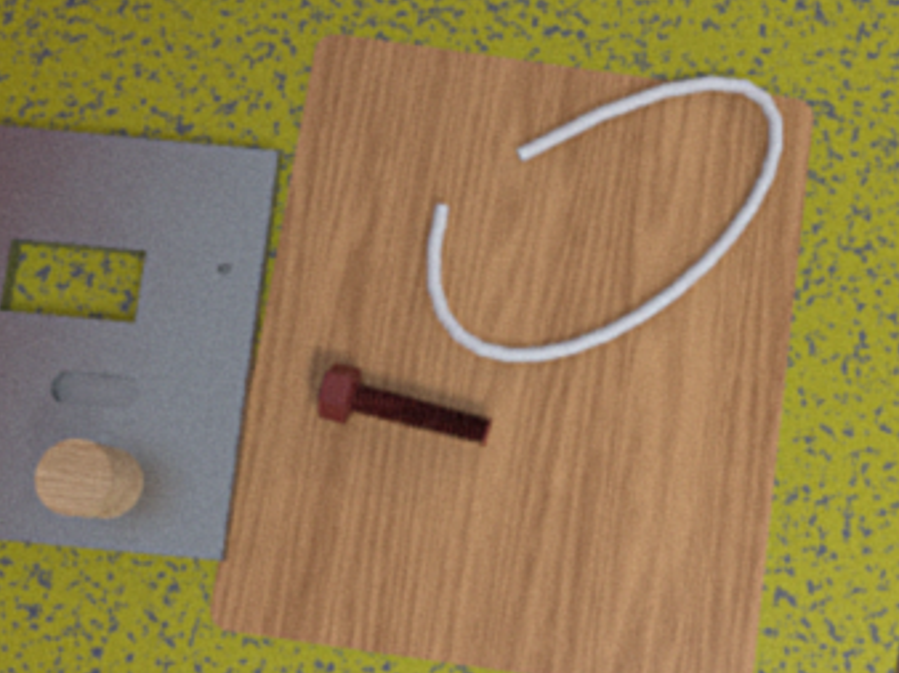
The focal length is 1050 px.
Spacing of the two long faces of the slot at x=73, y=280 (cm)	4 cm
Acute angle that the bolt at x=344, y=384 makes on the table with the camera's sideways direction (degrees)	16°
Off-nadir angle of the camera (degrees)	13°
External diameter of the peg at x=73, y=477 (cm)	3 cm
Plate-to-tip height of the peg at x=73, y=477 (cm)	4 cm
